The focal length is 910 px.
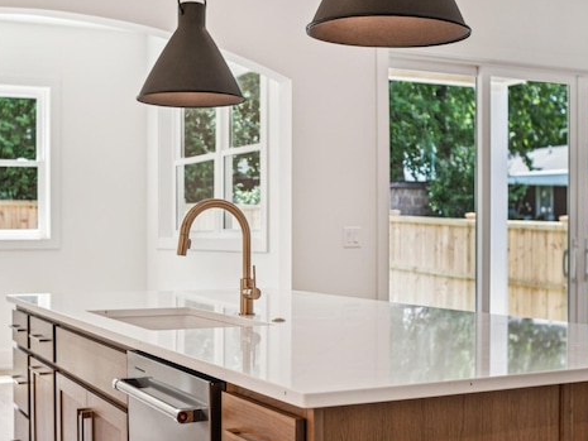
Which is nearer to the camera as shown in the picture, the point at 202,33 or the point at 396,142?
the point at 202,33

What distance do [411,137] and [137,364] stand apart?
341cm

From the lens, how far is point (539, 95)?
5.69m

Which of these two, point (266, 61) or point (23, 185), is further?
point (23, 185)

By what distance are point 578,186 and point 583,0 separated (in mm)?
1150

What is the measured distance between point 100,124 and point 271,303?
15.7ft

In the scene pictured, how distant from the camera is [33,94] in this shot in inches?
295

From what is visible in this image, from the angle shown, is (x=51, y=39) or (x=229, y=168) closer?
(x=229, y=168)

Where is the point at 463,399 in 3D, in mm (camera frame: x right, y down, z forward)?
(304, 323, 1637)

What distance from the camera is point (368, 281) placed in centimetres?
505

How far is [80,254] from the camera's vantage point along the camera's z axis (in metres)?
7.58

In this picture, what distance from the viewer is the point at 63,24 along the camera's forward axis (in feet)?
24.5

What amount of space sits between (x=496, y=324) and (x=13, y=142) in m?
5.77

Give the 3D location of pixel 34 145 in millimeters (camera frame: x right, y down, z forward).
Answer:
(-2177, -627, 7534)

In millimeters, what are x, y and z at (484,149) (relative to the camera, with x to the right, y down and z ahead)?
(1144, -424, 5489)

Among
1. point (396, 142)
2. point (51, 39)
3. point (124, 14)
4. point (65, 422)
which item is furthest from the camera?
point (51, 39)

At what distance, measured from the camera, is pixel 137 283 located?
7.82 metres

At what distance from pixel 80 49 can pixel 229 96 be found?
187 inches

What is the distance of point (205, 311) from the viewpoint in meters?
3.00

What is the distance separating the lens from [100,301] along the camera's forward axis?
10.9 feet

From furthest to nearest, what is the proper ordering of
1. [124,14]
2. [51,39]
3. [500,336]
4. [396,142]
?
1. [51,39]
2. [396,142]
3. [124,14]
4. [500,336]

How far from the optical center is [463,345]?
207 centimetres

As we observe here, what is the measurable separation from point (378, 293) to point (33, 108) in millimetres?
3843
